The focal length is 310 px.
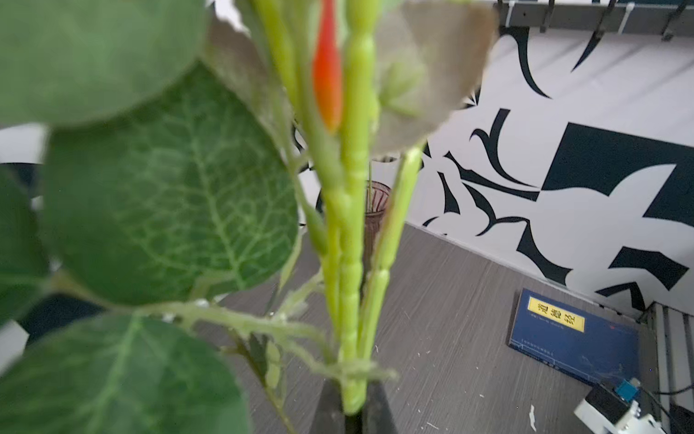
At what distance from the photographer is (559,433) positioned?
1.428 feet

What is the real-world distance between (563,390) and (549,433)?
77mm

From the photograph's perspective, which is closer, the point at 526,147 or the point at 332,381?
the point at 332,381

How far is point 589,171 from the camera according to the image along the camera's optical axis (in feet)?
1.859

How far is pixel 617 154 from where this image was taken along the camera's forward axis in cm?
53.1

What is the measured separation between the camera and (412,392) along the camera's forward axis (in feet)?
1.581

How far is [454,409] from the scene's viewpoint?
0.462 metres

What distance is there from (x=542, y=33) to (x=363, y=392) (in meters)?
0.640

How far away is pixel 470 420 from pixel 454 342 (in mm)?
122

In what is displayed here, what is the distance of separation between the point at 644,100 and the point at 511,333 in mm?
409

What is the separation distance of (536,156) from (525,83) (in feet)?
0.438

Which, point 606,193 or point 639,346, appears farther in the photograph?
point 606,193

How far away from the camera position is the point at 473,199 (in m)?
0.734

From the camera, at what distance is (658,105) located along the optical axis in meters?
0.474

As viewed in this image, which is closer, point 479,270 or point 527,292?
point 527,292

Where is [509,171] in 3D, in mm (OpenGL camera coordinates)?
(346, 89, -654)

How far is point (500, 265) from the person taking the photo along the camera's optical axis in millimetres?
686

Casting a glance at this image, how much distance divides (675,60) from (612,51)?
77 millimetres

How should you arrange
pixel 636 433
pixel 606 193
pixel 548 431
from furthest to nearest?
1. pixel 606 193
2. pixel 548 431
3. pixel 636 433

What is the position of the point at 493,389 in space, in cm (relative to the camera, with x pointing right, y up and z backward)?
(23.2, -25.5, -48.3)

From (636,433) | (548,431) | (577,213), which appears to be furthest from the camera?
(577,213)

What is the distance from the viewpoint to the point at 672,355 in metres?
0.516

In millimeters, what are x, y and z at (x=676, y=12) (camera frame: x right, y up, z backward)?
(432, 251, -402)
